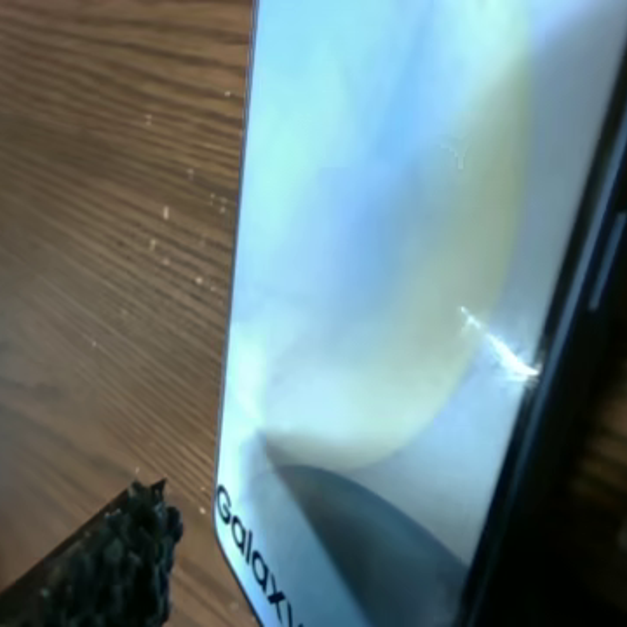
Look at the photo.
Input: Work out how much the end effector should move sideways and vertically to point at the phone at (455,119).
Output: Right 2 centimeters; up 6 centimeters.
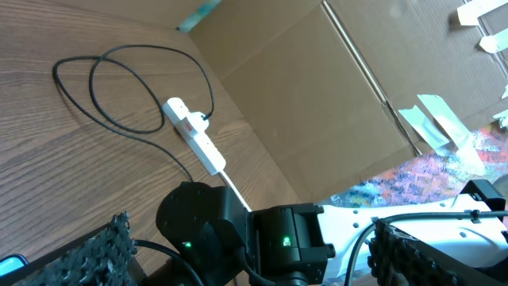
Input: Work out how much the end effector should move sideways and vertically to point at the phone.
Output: Left 25 centimeters; down 15 centimeters.
